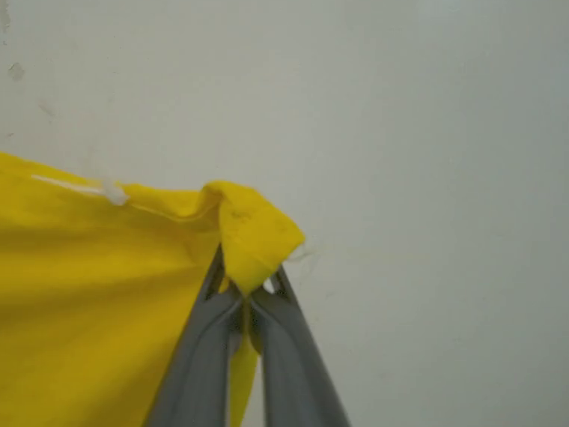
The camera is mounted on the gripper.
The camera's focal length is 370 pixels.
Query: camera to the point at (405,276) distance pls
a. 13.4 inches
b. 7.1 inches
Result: a.
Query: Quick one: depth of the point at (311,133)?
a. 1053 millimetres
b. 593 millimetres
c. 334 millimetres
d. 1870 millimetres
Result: c.
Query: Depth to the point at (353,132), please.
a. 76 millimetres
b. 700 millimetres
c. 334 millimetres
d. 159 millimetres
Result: c.
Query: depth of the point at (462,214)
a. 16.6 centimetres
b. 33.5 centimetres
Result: b.
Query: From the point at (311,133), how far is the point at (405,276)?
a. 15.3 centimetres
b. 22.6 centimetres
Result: a.
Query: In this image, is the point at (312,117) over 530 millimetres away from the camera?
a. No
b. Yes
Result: a.
